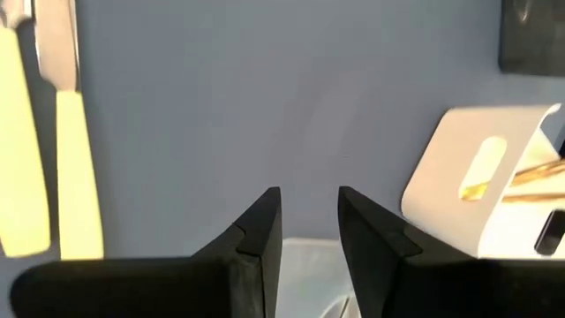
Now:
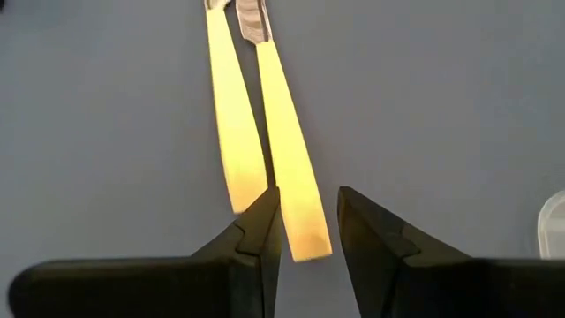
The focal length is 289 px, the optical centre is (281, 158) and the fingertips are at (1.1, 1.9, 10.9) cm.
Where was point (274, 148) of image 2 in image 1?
[62, 201]
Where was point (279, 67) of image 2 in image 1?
[82, 123]
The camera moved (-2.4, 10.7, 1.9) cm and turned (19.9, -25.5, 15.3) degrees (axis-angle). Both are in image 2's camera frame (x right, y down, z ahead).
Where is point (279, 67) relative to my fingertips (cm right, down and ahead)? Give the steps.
In image 1: (82, 123)
Lens distortion: small
Corrected for the turn = (82, 123) rotated by (-19.9, 25.5, -15.3) degrees = (241, 254)
Shift in y = 254 - 67 = 187 px
Pixels from centre = 254 - 158 = 96 px
Depth = (focal length * move down - pixels from centre * move ahead) / shift = (289 * 10.7 - 96 * 1.9) / 187 = (3092.3 - 182.4) / 187 = 2909.9 / 187 = 15.6 cm
Right of the camera = (x - centre x) * depth / focal length = (279 - 281) * 15.6 / 289 = -0.1 cm
Down from the camera = (y - centre y) * depth / focal length = (67 - 158) * 15.6 / 289 = -4.9 cm
Offset = (right, down, depth) - fingertips = (-0.1, -4.9, 15.6) - (1.1, 1.9, 10.9) = (-1.2, -6.8, 4.7) cm
Between the fingers? no
